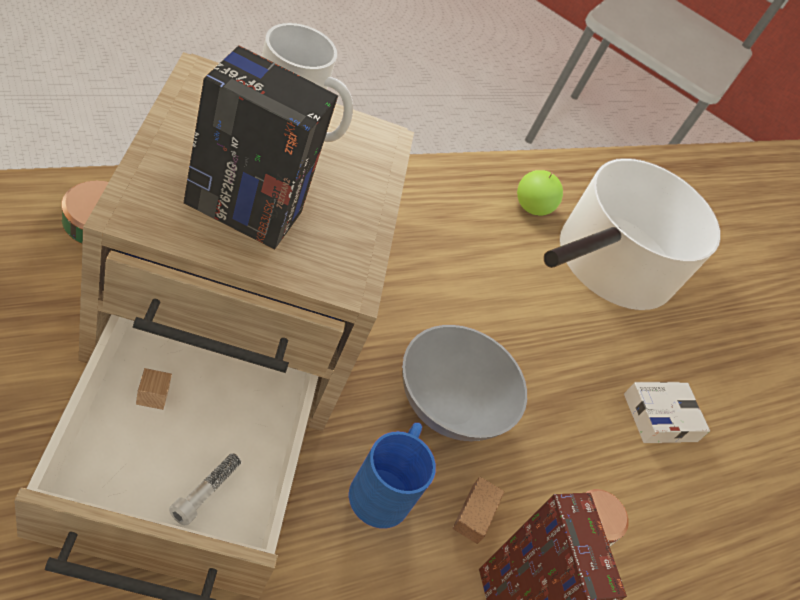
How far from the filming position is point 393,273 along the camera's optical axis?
1.109 m

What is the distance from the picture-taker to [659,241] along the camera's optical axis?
4.323 feet

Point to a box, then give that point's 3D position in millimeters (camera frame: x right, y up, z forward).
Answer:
(666, 412), at (342, -144, 1064)

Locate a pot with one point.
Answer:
(646, 219)

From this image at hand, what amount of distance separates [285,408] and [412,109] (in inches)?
72.30

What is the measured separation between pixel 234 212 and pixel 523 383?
0.411 meters

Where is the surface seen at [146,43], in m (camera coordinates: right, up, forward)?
(-0.730, 0.739, 2.391)

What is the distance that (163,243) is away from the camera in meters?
0.748

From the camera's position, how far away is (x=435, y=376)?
1016 mm

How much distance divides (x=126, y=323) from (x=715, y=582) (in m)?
0.729

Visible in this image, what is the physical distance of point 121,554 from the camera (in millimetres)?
738

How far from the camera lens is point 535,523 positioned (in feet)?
2.539

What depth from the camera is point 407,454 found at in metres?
0.879

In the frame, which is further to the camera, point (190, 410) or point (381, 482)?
point (190, 410)

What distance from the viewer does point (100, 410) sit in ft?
2.747

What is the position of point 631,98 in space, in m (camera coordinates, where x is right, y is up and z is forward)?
(0.850, 0.740, 3.048)

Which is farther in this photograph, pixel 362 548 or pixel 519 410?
pixel 519 410

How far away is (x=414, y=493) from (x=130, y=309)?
0.327 meters

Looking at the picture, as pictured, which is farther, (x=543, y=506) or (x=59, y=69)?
(x=59, y=69)
